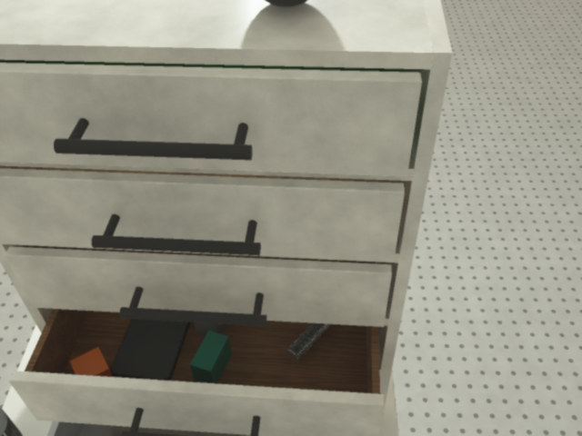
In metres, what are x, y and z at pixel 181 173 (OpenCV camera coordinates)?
(-0.117, -0.047, 0.623)

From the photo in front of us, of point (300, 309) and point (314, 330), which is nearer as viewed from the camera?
point (300, 309)

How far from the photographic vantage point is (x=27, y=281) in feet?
1.958

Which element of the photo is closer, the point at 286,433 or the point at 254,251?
the point at 254,251

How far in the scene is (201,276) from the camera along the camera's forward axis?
1.864 feet

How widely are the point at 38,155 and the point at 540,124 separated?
2.392 metres

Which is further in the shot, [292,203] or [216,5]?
[292,203]

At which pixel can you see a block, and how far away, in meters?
[211, 358], 0.652 meters

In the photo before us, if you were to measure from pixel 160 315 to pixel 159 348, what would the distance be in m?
0.154

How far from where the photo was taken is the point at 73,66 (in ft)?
1.379

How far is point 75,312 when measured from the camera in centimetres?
71.0

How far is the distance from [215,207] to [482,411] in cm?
133.0

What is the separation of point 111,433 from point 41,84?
1.609 ft

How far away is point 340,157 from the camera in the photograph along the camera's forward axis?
0.449 meters

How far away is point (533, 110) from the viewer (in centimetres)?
254.9

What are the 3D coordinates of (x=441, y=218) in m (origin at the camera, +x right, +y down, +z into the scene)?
(0.541, 0.002, 2.092)

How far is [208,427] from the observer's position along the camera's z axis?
0.625m

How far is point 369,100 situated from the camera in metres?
0.411
